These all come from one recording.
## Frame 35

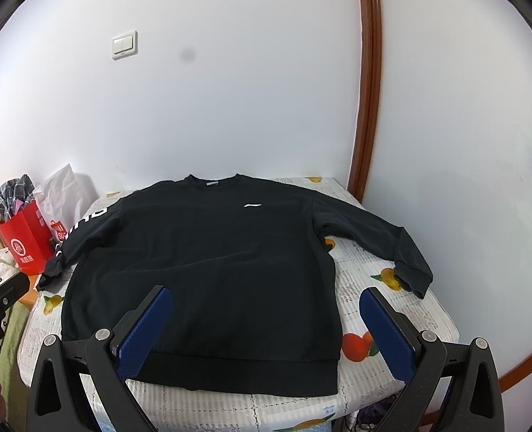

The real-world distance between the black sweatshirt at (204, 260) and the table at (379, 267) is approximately 36 cm.
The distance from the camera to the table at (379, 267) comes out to 41 cm.
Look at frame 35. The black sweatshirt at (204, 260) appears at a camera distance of 40 cm.
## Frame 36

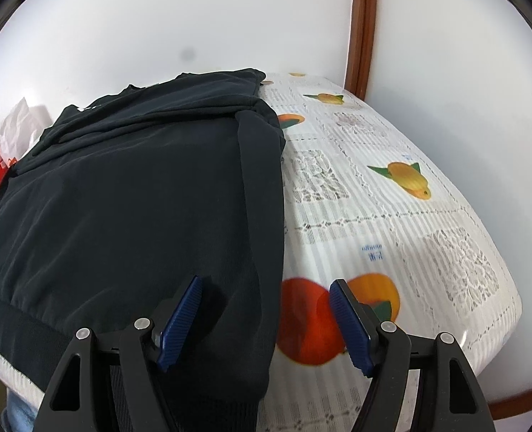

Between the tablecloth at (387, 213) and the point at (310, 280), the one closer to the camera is the point at (310, 280).
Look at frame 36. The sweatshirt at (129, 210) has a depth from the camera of 14 cm.
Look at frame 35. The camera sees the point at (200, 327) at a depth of 28 cm.
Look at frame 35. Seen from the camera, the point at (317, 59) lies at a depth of 62 cm.
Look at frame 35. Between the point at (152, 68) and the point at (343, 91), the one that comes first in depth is the point at (152, 68).
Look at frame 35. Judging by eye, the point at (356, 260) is 43 cm from the camera.
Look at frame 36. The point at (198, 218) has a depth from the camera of 14 cm.
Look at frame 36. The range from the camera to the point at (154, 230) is 13 cm.
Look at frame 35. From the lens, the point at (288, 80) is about 65 cm away.
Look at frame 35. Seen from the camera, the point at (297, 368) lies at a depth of 24 cm.
